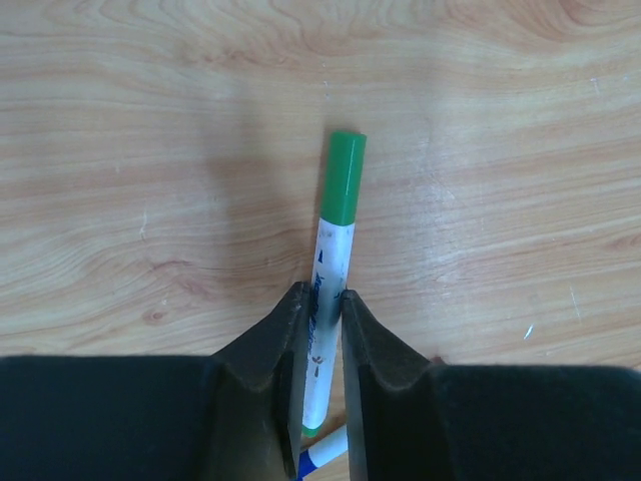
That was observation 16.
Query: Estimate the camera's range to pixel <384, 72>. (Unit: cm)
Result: 12.9 cm
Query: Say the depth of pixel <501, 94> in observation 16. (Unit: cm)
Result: 13.5 cm
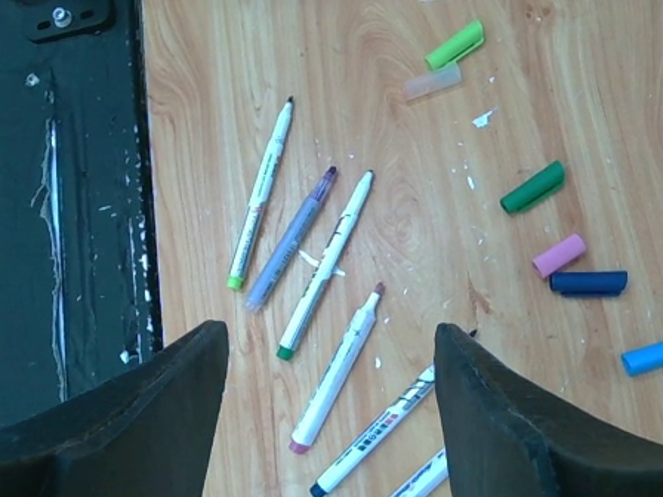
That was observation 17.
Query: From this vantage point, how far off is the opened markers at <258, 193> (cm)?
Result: 37.5 cm
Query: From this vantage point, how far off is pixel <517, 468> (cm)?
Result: 7.5 cm
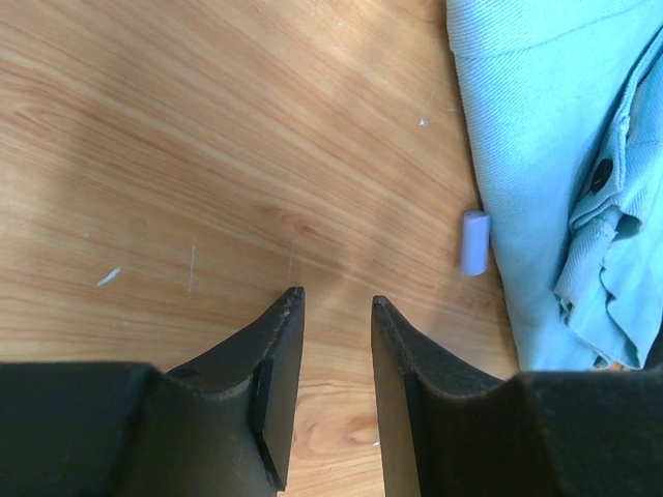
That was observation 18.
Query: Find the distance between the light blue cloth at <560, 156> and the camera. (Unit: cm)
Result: 18.7 cm
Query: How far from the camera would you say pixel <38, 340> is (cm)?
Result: 10.5 cm
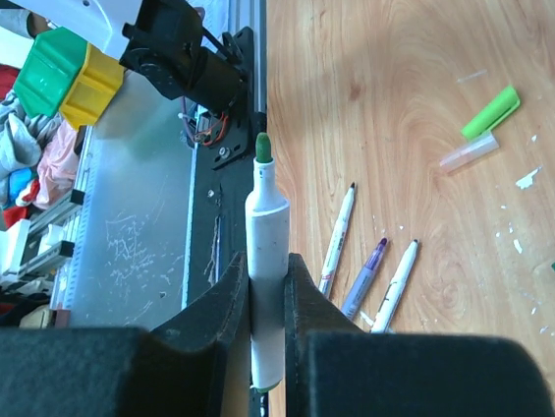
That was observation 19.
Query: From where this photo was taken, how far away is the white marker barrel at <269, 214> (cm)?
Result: 10.7 cm
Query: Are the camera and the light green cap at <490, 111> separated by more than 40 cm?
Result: no
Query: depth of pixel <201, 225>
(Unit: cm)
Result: 46.0 cm
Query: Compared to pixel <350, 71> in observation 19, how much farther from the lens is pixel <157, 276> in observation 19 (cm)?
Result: 12.8 cm
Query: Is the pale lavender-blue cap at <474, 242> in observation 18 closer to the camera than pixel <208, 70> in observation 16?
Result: no
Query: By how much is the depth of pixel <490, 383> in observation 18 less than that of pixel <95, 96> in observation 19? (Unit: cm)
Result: 74.4 cm
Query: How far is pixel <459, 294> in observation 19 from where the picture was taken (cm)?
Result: 24.1 cm
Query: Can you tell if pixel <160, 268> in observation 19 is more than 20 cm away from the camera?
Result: yes
